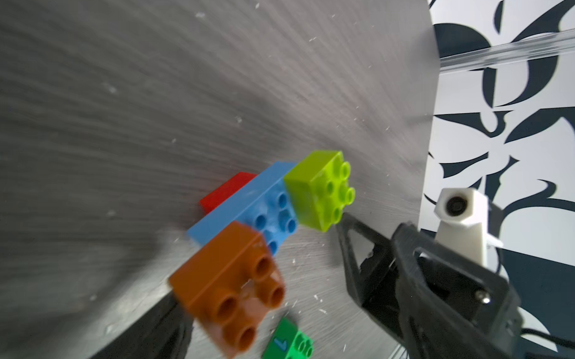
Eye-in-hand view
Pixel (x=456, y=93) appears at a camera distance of 60.2 cm.
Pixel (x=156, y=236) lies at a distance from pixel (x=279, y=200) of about 6.3 cm.
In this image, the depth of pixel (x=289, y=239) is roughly 18.2 cm.
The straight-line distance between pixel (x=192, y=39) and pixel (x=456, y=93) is 76.1 cm.
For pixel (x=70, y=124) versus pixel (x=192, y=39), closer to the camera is pixel (x=70, y=124).
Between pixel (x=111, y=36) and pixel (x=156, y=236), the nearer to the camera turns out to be pixel (x=111, y=36).
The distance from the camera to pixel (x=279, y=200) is 11.1 cm.
